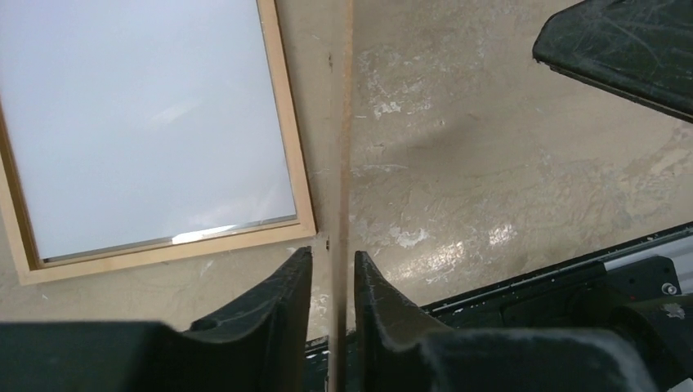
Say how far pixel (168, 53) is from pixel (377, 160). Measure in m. Roughly 0.259m in a straight line.
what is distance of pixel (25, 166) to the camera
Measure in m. I'd say 0.395m.
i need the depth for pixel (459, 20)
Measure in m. 0.380m.
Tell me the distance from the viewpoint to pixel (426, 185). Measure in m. Depth: 0.394m.
